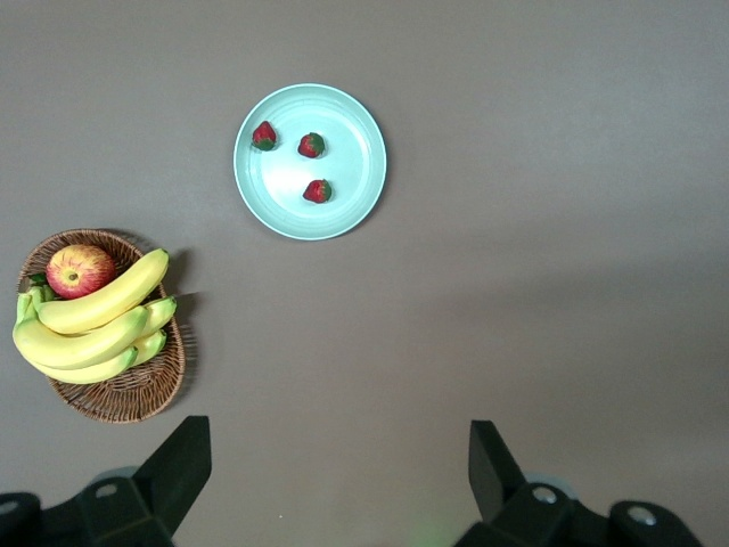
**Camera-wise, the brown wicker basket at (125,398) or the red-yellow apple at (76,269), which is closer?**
The red-yellow apple, it seems.

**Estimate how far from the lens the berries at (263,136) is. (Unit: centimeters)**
Maybe 56.4 cm.

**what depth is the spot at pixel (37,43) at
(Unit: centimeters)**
The camera is 57.4 cm from the spot at pixel (37,43).

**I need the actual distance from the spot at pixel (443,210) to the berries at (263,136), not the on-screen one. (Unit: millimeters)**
About 257 mm.

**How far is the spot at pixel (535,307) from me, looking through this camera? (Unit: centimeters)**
Roughly 62.7 cm from the viewpoint.

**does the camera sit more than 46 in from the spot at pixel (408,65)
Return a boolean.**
False

